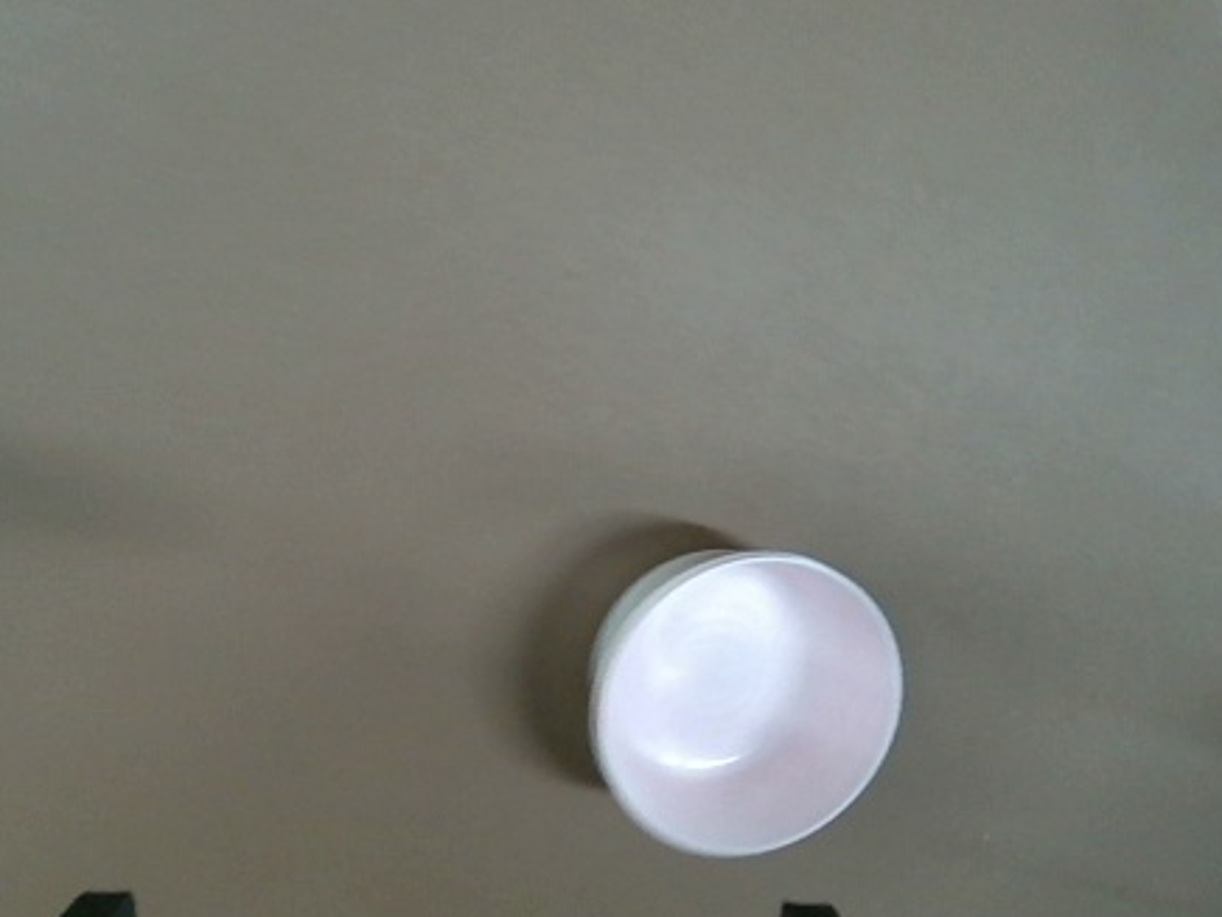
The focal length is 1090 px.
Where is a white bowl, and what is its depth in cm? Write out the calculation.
Location: (746, 666)
Edge pixels: (746, 553), (746, 853)
Size in pixels = 853 − 553 = 300 px
Real size ≈ 11.8 cm
Distance = focal length × real size / size in pixels = 1090 × 11.8 / 300 = 42.9 cm
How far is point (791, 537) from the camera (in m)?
0.441
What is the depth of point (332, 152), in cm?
36.9
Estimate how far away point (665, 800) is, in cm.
41.7
